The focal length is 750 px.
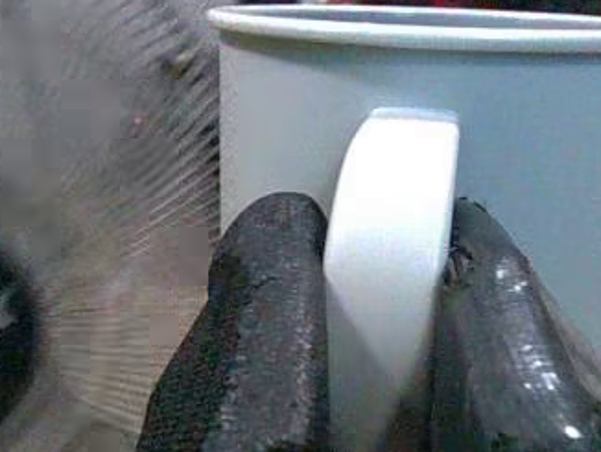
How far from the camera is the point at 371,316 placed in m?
0.075

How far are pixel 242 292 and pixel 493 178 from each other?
4.5cm

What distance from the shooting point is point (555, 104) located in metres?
0.098

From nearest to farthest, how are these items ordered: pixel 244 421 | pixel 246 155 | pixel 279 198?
pixel 244 421
pixel 279 198
pixel 246 155

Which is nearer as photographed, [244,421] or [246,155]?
[244,421]

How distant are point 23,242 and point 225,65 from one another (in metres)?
0.245

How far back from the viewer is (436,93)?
95mm

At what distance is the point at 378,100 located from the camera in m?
0.097

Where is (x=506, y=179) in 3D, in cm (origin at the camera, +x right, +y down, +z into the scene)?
(2.8, -0.6, 10.2)

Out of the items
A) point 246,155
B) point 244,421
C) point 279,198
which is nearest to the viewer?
point 244,421

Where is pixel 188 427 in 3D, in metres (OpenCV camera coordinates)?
(-0.009, 0.016, 0.061)

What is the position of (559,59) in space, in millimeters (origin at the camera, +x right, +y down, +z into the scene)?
(34, -22, 96)

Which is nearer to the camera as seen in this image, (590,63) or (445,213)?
(445,213)

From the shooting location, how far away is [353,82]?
9.7 cm

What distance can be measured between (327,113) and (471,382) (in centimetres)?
4.8

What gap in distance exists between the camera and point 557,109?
0.099 metres

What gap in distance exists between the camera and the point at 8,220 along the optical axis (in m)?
0.330

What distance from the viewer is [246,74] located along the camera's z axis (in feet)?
0.367

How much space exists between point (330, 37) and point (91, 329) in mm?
289

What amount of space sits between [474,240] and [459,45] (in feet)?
0.087

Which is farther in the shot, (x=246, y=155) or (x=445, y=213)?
(x=246, y=155)

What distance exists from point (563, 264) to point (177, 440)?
70 millimetres

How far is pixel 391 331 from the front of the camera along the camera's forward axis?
75mm
